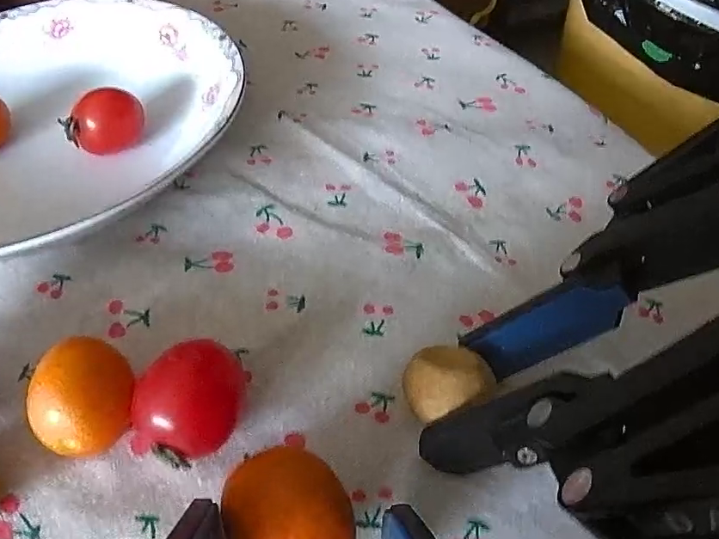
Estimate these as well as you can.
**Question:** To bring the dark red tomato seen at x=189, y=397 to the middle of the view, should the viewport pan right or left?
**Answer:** Left

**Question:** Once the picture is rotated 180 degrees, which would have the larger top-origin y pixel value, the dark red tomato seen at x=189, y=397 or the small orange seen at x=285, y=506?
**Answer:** The dark red tomato

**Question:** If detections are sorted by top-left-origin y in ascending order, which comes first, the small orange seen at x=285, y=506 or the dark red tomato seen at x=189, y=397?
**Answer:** The dark red tomato

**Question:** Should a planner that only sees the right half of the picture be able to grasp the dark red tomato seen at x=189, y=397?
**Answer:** No

